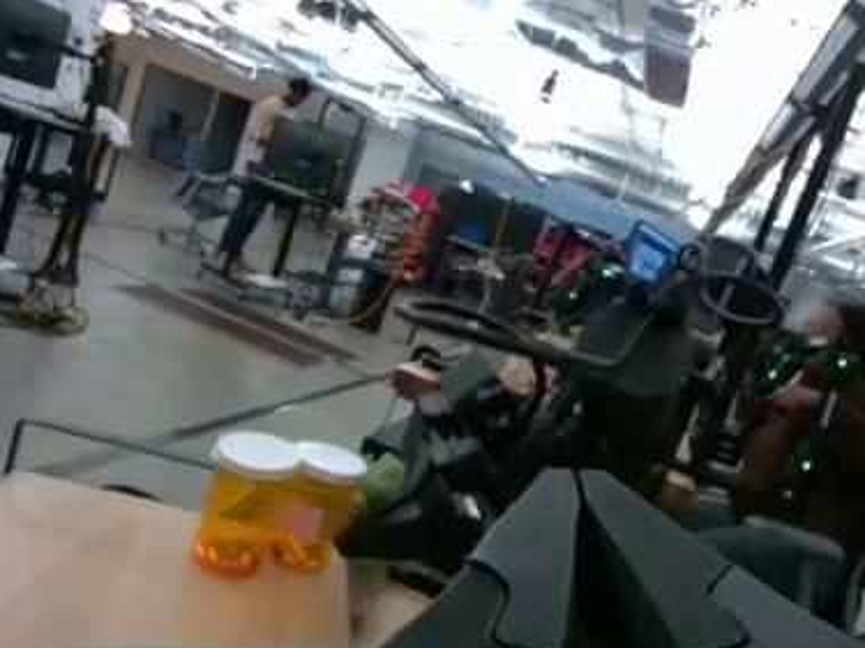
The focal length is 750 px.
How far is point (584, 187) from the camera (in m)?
5.34
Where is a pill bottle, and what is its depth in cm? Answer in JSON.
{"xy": [254, 460], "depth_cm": 40.5}
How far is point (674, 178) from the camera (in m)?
5.19
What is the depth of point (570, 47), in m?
5.13
